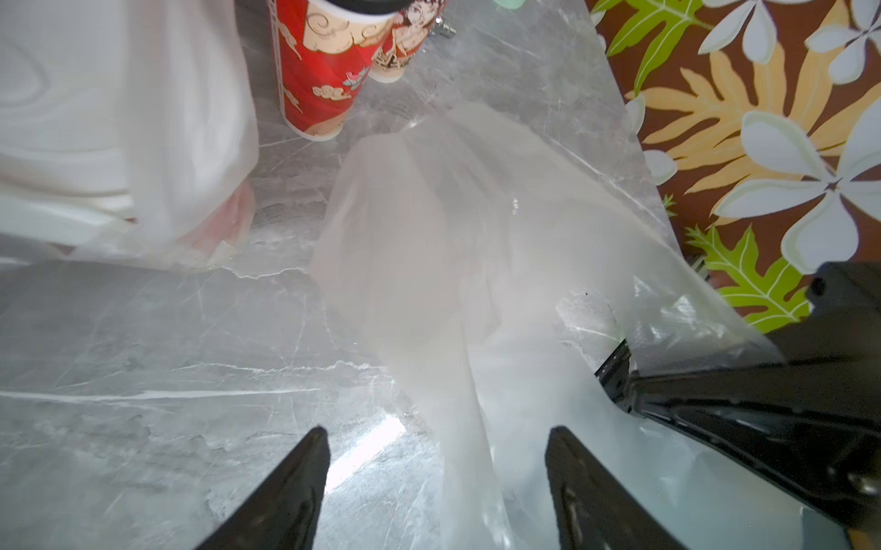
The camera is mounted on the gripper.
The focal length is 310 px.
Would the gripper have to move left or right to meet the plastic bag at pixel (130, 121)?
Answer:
Left
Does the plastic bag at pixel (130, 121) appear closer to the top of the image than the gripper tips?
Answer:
Yes
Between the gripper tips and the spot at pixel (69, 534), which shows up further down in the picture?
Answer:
The spot at pixel (69, 534)
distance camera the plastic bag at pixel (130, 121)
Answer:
96 mm
